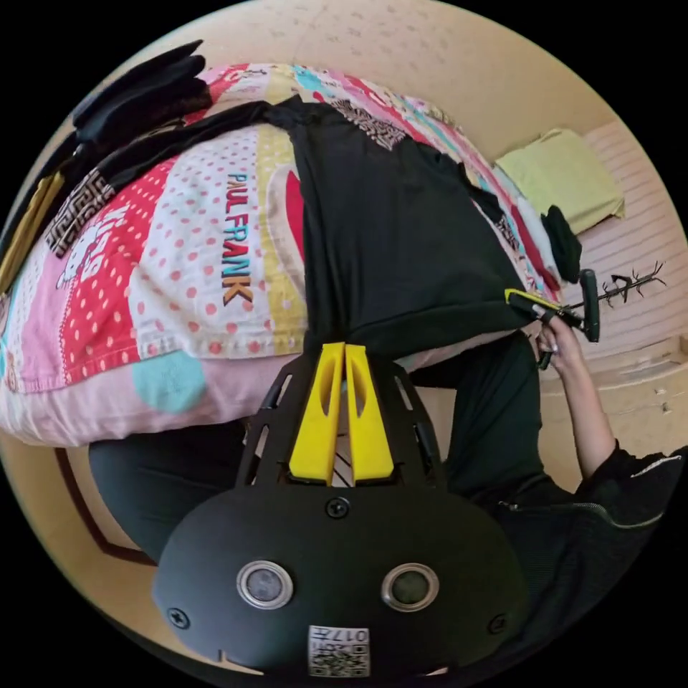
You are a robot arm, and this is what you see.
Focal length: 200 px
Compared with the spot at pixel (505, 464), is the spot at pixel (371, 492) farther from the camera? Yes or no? no
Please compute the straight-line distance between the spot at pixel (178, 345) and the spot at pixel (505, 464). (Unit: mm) 503
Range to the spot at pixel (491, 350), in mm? 422
